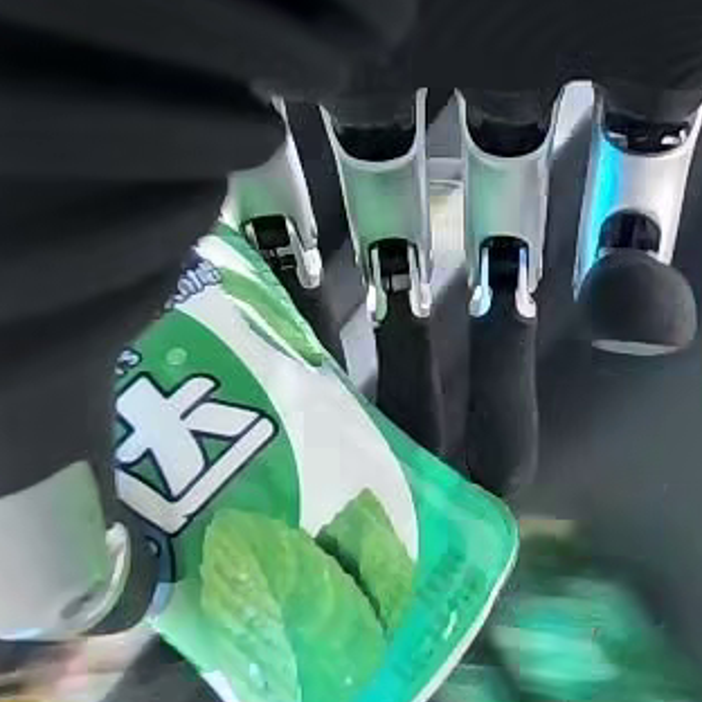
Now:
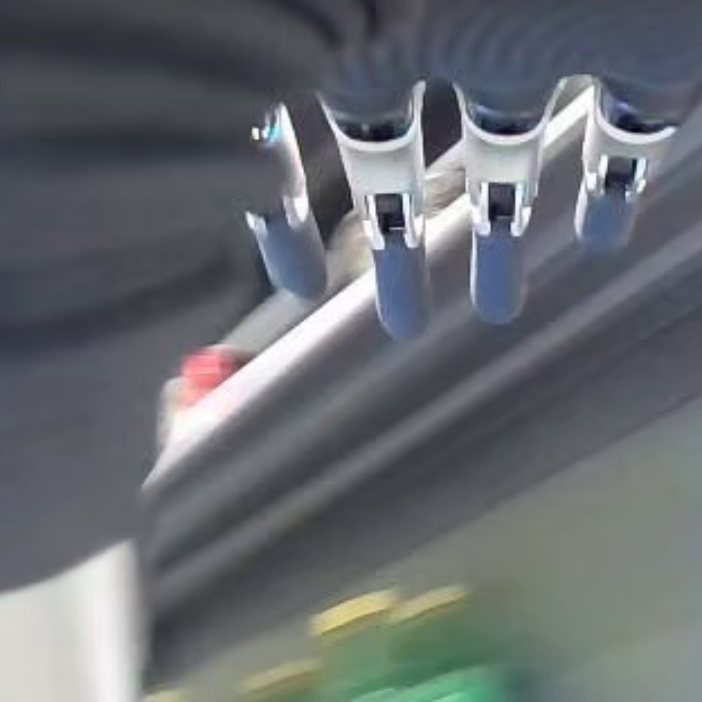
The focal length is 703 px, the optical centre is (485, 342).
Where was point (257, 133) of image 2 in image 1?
on the gripper
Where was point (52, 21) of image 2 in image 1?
on the gripper
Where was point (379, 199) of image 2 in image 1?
moved
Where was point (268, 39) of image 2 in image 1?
on the gripper
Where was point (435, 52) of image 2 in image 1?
on the gripper
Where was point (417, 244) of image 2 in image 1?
moved
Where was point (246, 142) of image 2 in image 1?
on the gripper
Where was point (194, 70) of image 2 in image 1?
on the gripper
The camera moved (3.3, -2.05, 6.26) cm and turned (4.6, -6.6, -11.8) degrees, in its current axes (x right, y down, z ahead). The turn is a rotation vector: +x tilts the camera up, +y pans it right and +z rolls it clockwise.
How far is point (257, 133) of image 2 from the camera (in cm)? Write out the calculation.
In image 1: it moves with the camera, so can't triangulate
Depth by eye ≈ 6.4 cm
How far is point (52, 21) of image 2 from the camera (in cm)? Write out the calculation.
In image 1: it moves with the camera, so can't triangulate
Depth by eye ≈ 4.7 cm
